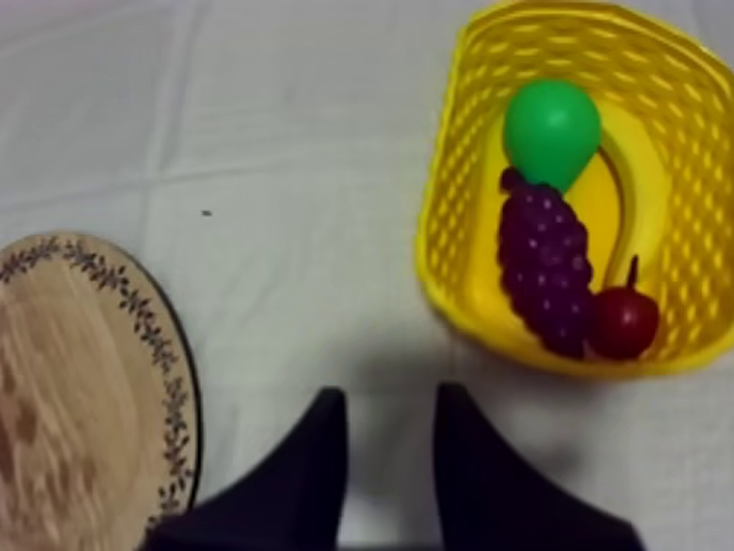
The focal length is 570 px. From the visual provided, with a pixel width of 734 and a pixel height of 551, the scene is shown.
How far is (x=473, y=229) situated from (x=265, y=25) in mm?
257

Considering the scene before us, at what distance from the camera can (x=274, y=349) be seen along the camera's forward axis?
1.220 feet

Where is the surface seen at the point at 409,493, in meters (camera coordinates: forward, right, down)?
(0.333, 0.025, 0.134)

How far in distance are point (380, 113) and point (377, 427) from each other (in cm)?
22.2

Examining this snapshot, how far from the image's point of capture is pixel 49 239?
416 millimetres

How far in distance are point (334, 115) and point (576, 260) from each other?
0.687 feet

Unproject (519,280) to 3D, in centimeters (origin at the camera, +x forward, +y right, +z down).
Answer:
(32.2, 8.8, 0.3)

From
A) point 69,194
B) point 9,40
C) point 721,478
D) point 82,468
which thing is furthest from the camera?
point 9,40

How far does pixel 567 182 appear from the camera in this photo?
1.101 feet

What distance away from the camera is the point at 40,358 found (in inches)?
15.69

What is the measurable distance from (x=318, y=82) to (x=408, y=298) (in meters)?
0.185

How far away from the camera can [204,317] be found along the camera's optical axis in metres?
0.386

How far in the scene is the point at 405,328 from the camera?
0.363 metres

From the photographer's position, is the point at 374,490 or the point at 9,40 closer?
the point at 374,490

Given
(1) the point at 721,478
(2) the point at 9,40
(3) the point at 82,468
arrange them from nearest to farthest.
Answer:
(1) the point at 721,478
(3) the point at 82,468
(2) the point at 9,40

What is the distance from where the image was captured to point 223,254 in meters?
0.397

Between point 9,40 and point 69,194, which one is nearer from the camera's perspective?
point 69,194

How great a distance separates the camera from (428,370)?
35.3cm

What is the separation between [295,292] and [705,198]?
10.76 inches

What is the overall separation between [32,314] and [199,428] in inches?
7.28

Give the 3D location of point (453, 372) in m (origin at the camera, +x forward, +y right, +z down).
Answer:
(0.351, 0.054, 0.061)

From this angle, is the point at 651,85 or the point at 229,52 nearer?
the point at 651,85

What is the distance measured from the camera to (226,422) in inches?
14.29
